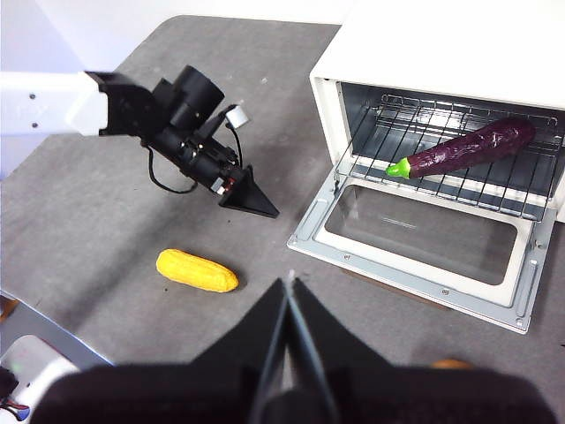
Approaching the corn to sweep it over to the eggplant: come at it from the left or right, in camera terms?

left

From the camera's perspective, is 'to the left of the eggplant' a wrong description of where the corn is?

no

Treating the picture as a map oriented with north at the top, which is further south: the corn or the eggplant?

the corn

